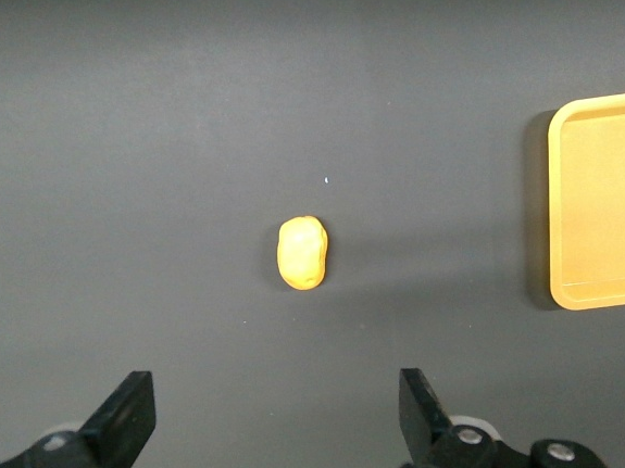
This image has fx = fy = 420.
Estimate the camera's range to the potato @ [301, 253]. Give it in cm. Number only. 50.0
Estimate the camera's range to point [390, 351]. Give it in cm. Number only. 58.2
Estimate the camera's range to point [180, 146]. Give it in cm. Number only. 52.8
